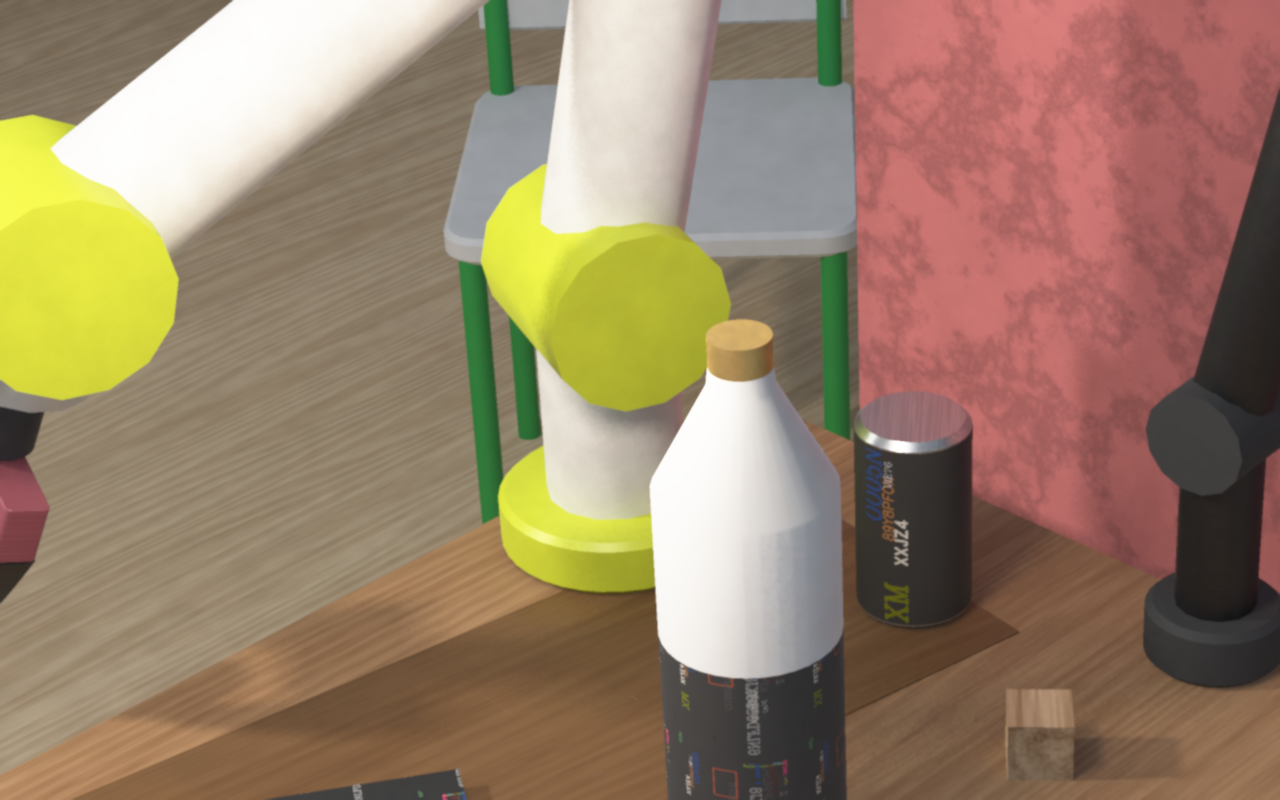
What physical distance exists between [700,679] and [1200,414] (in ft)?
1.085

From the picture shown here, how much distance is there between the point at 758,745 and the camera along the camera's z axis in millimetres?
1341

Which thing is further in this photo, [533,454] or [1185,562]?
[533,454]

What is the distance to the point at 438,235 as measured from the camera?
13.344ft

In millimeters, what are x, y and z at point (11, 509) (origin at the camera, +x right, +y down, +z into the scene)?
(-326, 57, 1487)

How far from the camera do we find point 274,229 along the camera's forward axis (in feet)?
13.493

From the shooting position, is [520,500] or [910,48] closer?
[520,500]

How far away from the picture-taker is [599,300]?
62.44 inches

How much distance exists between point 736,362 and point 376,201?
294.7 centimetres

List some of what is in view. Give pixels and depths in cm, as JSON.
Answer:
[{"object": "block", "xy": [1039, 734], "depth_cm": 148.5}, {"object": "can", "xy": [913, 509], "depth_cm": 158.4}]

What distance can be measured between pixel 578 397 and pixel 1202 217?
39.0 centimetres

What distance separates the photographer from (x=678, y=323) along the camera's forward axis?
161.3 cm

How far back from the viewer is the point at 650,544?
5.444 ft

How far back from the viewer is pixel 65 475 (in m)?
3.523

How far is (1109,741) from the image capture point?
60.09 inches

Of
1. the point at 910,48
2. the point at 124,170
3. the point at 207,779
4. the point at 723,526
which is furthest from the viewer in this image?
the point at 910,48

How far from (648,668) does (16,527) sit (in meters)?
0.358

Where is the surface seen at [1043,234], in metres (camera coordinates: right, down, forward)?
(0.255, -0.104, 1.809)
